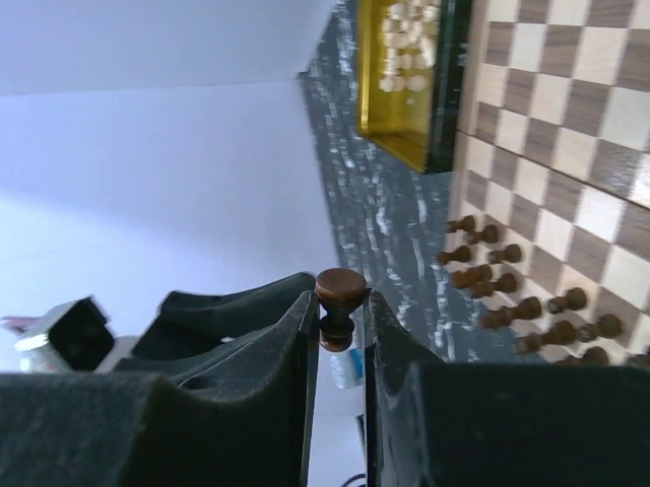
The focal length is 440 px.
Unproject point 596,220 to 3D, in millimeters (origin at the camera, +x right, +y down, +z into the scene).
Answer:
(170, -14, 260)

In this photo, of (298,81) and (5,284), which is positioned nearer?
(5,284)

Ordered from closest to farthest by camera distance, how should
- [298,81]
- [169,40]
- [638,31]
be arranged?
[638,31], [169,40], [298,81]

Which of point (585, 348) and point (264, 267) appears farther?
point (264, 267)

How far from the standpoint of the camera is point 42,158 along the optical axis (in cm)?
83.8

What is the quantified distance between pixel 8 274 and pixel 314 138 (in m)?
0.596

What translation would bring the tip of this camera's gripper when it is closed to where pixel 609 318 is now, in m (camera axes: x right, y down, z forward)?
(0.173, 0.028, 0.110)

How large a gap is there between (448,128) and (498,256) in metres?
0.122

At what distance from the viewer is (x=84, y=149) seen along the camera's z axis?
0.857 metres

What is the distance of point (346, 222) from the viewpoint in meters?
0.800

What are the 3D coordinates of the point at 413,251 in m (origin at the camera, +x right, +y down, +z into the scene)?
(0.116, 0.010, 0.565)

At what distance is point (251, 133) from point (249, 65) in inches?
5.26

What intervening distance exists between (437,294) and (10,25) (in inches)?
27.54

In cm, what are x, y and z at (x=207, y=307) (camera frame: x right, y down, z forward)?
(-8.0, 4.5, 31.2)

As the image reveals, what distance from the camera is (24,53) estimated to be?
728 mm

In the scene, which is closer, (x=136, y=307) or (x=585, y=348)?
(x=585, y=348)

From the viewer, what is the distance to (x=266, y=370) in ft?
0.261

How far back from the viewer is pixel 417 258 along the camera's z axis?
21.88 inches

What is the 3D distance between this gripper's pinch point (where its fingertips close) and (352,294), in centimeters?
1.4

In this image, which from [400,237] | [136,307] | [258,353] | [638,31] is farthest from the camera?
[136,307]

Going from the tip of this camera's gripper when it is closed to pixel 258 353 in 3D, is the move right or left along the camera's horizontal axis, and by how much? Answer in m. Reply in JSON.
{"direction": "left", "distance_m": 0.019}

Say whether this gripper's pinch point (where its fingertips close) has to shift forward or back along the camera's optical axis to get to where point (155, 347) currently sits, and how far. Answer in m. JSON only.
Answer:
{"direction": "forward", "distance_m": 0.153}

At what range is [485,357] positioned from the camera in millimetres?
446

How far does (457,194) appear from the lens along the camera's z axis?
1.327ft

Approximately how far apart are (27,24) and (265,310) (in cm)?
63.6

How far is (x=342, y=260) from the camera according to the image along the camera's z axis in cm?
85.6

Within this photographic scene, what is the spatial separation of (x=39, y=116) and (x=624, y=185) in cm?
94.0
